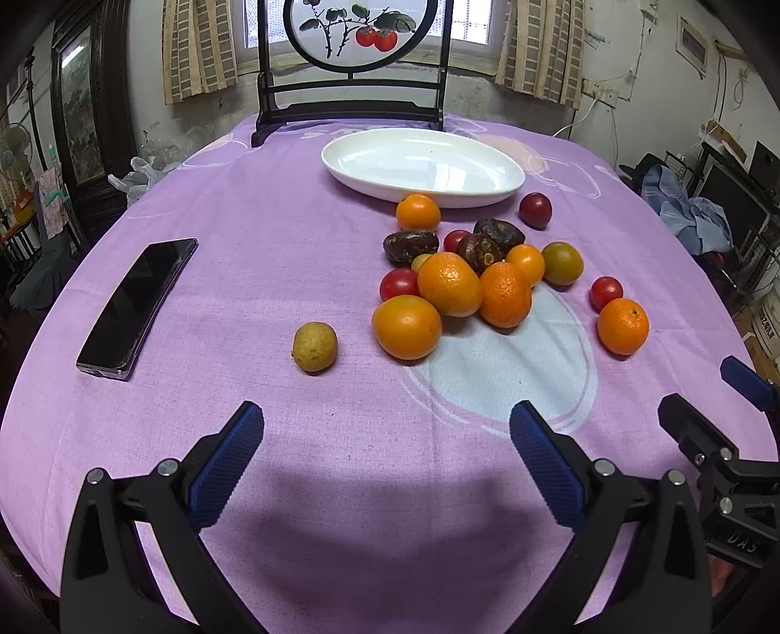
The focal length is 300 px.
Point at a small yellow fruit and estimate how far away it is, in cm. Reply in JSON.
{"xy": [315, 344], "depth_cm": 16.1}
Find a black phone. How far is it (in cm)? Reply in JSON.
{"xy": [134, 313], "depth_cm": 18.3}
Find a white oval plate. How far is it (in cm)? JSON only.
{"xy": [388, 164], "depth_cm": 36.8}
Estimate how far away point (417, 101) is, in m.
0.930
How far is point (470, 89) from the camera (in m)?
0.865
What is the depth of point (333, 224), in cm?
26.9
